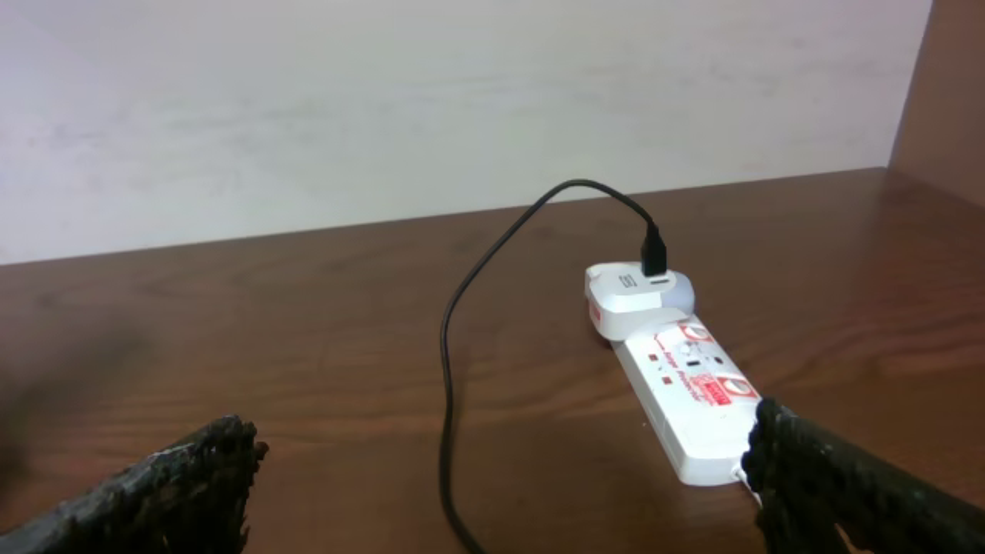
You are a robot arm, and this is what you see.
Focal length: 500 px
### How much reach is still needed along the approach axis to get level with the white adapter at <639, 297>?
About 227 mm

### Which direction and how far sideways to align the fingertips with the white adapter at <639, 297>?
Right: 100 mm

### How much more must the gripper move forward for its fingers to be level with the strip at <693, 387>?
About 170 mm

